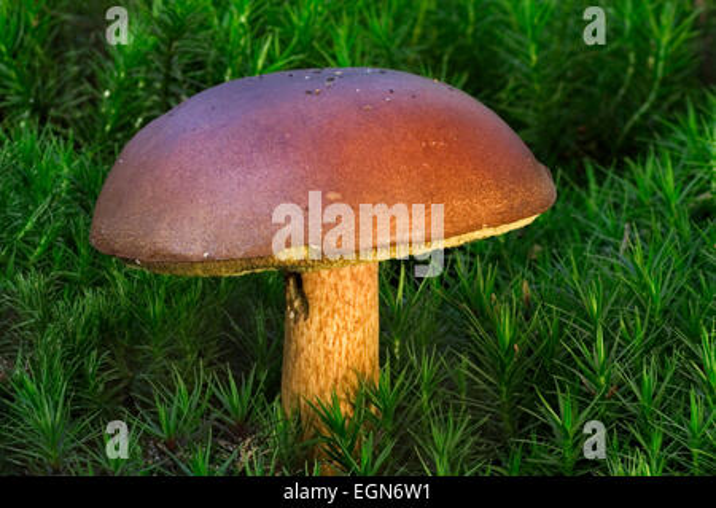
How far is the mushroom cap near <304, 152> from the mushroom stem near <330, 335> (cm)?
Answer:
5.8 cm
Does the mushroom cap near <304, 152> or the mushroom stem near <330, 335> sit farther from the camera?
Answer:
the mushroom stem
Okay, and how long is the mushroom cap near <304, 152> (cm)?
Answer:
8.6 cm
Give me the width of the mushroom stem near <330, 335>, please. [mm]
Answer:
22 mm
